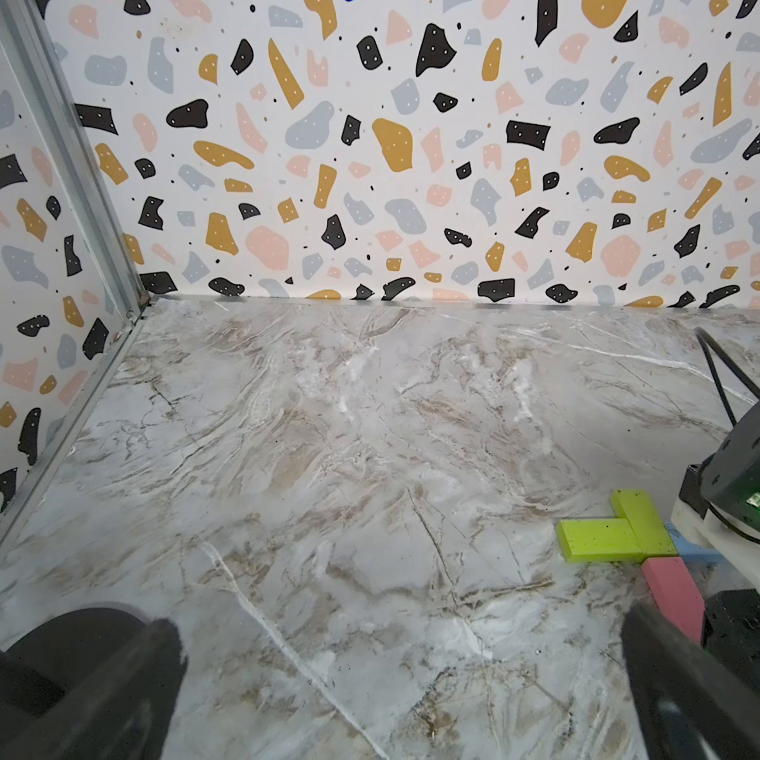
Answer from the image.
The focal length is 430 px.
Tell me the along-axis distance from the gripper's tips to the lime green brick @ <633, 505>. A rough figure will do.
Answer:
23 centimetres.
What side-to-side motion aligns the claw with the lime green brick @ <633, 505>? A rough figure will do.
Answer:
21 centimetres right.
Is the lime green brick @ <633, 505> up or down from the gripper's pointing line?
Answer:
Down.
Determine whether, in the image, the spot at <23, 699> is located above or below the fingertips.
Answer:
Below.
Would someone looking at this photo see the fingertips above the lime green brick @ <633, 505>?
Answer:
No.
